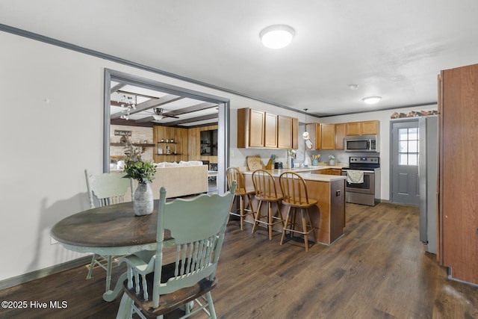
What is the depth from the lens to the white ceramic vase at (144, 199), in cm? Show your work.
Edges: (142, 182), (144, 215)
Physical size parallel to the image plane: about 25.3 cm
Apparent size = sqrt((144 - 142)^2 + (215 - 182)^2) = 33 px
Focal length: about 240 px
Depth = focal length * physical size / apparent size = 240 * 25.3 / 33 = 184.0 cm
